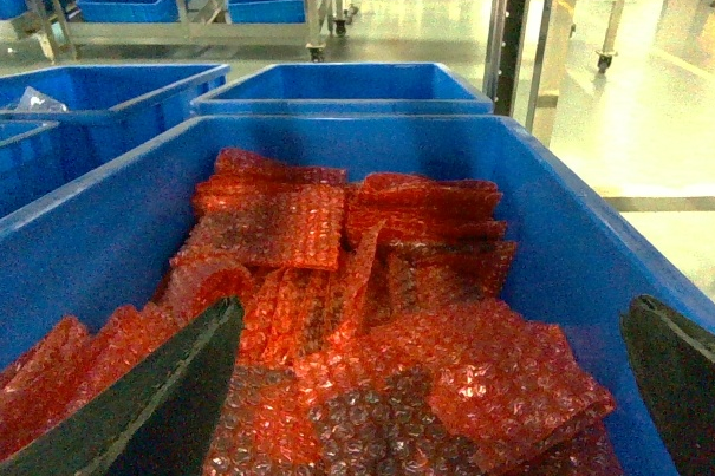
the tall blue crate at 88,250 distance from fingertips:
12 inches
